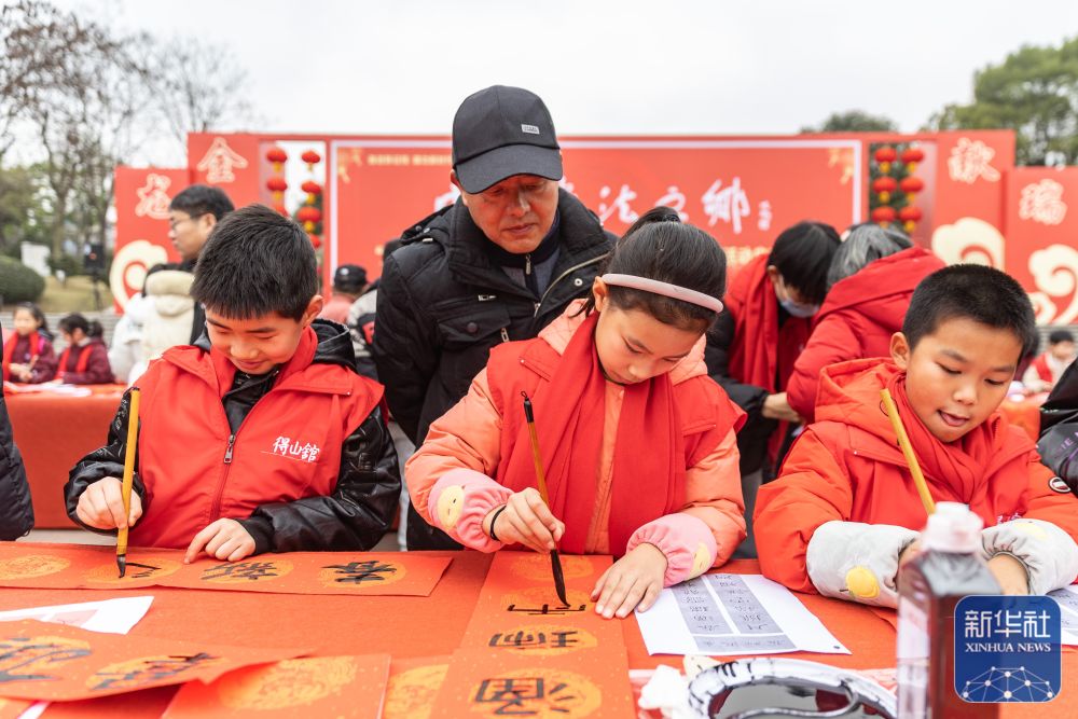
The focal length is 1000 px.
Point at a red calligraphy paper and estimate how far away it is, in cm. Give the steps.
Location: (540, 606)
Edge pixels: (475, 608), (620, 621)
Apparent size = √((620 − 475)² + (621 − 608)²) = 146 px
Actual size ≈ 18.1 cm
Depth = focal length × actual size / apparent size = 1000 × 18.1 / 146 = 124.0 cm
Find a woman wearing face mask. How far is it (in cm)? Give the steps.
Location: (770, 345)
Edge pixels: (741, 555), (796, 225)
Apparent size = √((796 − 741)² + (555 − 225)²) = 335 px
Actual size ≈ 79.8 cm
Depth = focal length × actual size / apparent size = 1000 × 79.8 / 335 = 238.2 cm
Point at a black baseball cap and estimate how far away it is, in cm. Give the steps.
Location: (503, 138)
Edge pixels: (453, 144), (553, 133)
Apparent size = √((553 − 453)² + (144 − 133)²) = 101 px
Actual size ≈ 16.9 cm
Depth = focal length × actual size / apparent size = 1000 × 16.9 / 101 = 167.3 cm
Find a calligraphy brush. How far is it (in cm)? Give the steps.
Location: (547, 501)
Edge pixels: (523, 391), (564, 605)
Apparent size = √((564 − 523)² + (605 − 391)²) = 218 px
Actual size ≈ 27.6 cm
Depth = focal length × actual size / apparent size = 1000 × 27.6 / 218 = 126.6 cm
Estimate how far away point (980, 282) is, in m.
1.42
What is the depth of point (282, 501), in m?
1.53
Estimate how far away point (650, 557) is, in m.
1.33
